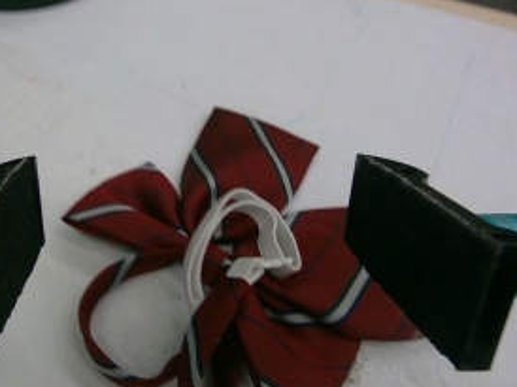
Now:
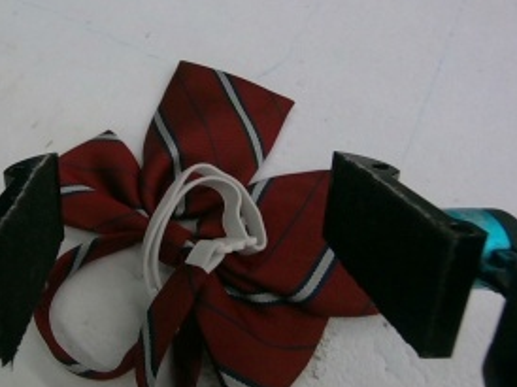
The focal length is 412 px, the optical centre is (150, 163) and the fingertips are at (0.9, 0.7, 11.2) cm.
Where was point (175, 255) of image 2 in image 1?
[213, 273]
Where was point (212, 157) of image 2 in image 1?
[246, 189]
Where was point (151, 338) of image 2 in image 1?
[197, 343]
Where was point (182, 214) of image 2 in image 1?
[219, 238]
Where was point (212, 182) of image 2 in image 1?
[248, 207]
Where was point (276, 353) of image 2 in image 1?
[312, 372]
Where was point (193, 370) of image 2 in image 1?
[233, 383]
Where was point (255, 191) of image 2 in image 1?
[287, 221]
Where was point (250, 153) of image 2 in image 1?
[280, 189]
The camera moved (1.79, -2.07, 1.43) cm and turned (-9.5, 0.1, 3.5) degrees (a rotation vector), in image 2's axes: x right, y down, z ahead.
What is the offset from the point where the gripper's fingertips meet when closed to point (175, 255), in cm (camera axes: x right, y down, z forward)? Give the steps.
Same point in image 1: (213, 273)
Lens distortion: small
Corrected for the turn = (213, 273) rotated by (9.5, -0.1, -3.5) degrees = (215, 198)
Parallax in y = 198 - 255 = -57 px
Pixels from centre = 198 - 163 = 35 px
Depth = (focal length * move down - pixels from centre * move ahead) / parallax = (412 * (-2.07) - 35 * 1.43) / (-57) = (-852.84 - 50.05) / (-57) = -902.89 / (-57) = 15.8 cm
Right of the camera = (x - centre x) * depth / focal length = (175 - 150) * 15.8 / 412 = 1.0 cm
Down from the camera = (y - centre y) * depth / focal length = (255 - 163) * 15.8 / 412 = 3.5 cm
From the fingertips = (right, down, depth) - fingertips = (1.0, 3.5, 15.8) - (0.9, 0.7, 11.2) = (0.1, 2.8, 4.6) cm
Between the fingers? no
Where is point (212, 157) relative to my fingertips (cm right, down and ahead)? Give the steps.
Same point in image 1: (246, 189)
Lens distortion: small
Corrected for the turn = (246, 189) rotated by (9.5, -0.1, -3.5) degrees = (245, 115)
Parallax in y = 115 - 157 = -42 px
Pixels from centre = 115 - 163 = -48 px
Depth = (focal length * move down - pixels from centre * move ahead) / parallax = (412 * (-2.07) - (-48) * 1.43) / (-42) = (-852.84 - (-68.64)) / (-42) = -784.2 / (-42) = 18.7 cm
Right of the camera = (x - centre x) * depth / focal length = (212 - 150) * 18.7 / 412 = 2.8 cm
Down from the camera = (y - centre y) * depth / focal length = (157 - 163) * 18.7 / 412 = -0.3 cm
From the fingertips = (right, down, depth) - fingertips = (2.8, -0.3, 18.7) - (0.9, 0.7, 11.2) = (1.9, -1.0, 7.5) cm
Between the fingers? no
